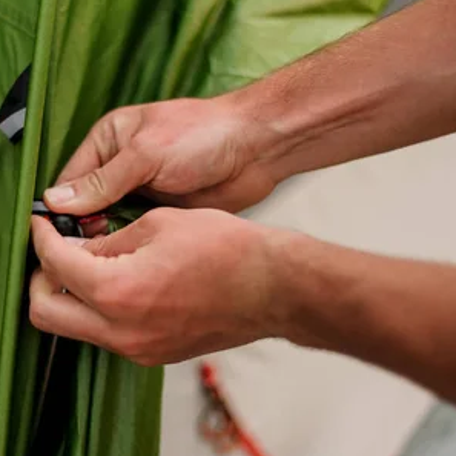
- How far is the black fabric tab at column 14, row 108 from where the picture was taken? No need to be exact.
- The black fabric tab at column 14, row 108 sits about 64 centimetres away.
